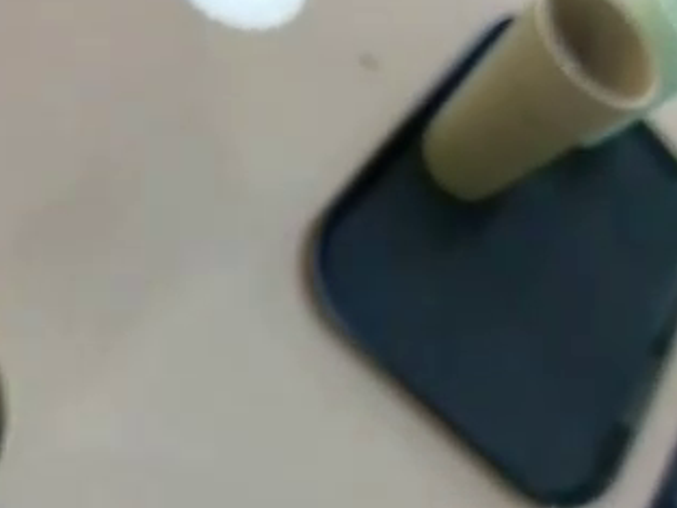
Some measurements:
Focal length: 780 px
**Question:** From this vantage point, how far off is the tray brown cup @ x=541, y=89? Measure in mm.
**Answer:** About 418 mm

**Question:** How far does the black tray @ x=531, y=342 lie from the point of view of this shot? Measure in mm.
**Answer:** About 523 mm

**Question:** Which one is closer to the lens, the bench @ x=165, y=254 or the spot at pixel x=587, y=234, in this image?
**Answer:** The bench @ x=165, y=254

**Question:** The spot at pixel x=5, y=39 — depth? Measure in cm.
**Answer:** About 44.9 cm

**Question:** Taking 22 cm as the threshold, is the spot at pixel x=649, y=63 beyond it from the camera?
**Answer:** Yes

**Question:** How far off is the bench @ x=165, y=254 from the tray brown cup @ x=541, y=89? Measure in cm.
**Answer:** About 23.0 cm

